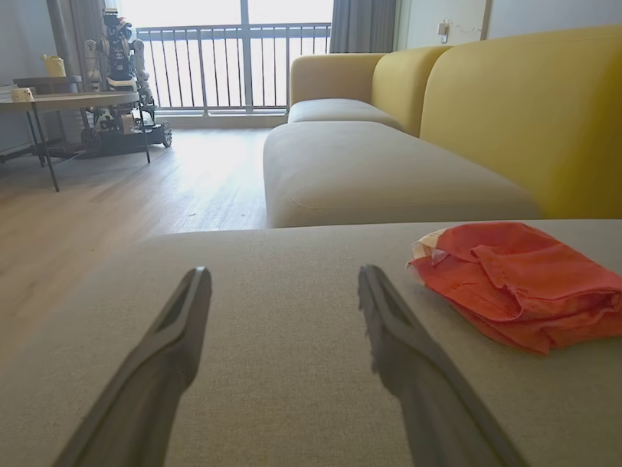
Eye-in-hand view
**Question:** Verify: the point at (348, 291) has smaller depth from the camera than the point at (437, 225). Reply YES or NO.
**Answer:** YES

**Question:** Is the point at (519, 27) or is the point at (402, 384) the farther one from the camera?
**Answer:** the point at (519, 27)

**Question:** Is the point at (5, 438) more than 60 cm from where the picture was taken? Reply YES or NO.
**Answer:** NO

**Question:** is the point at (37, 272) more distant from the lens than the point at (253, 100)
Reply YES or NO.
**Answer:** NO

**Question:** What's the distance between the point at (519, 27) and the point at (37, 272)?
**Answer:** 206.6 cm

